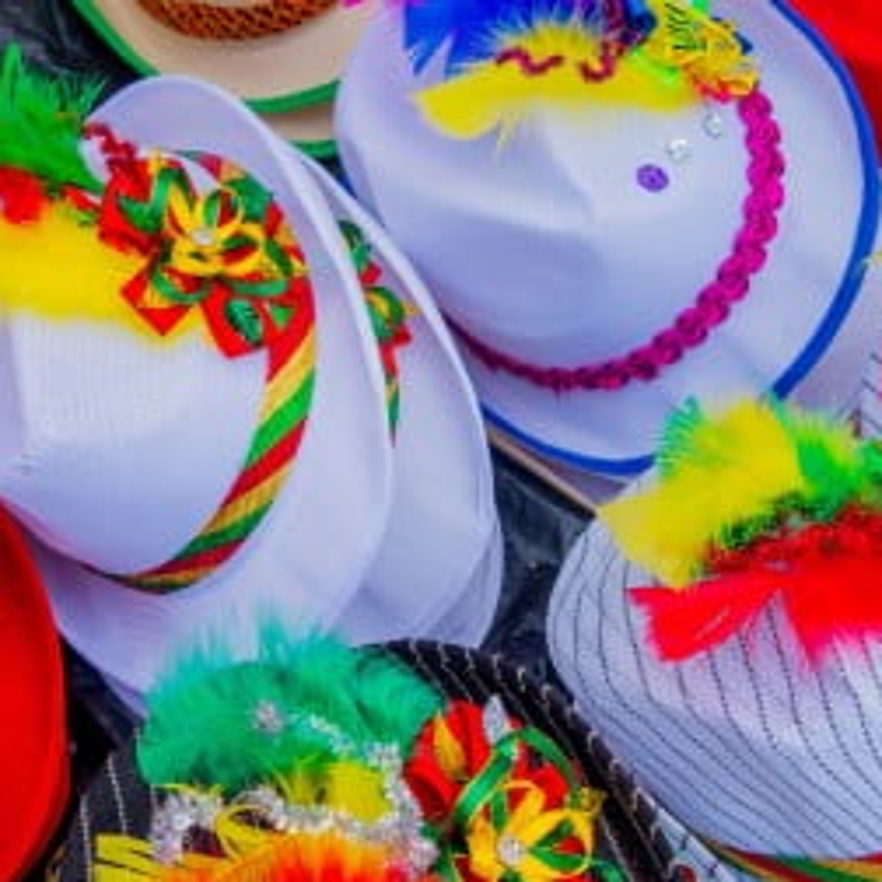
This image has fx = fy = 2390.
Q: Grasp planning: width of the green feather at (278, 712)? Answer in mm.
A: Side to side, the width of the green feather at (278, 712) is about 46 millimetres.
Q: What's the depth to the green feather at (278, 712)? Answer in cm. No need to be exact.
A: From the lens, the green feather at (278, 712) is about 75 centimetres away.
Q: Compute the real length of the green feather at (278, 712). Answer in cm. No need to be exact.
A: Along its longest axis, the green feather at (278, 712) measures 9 centimetres.
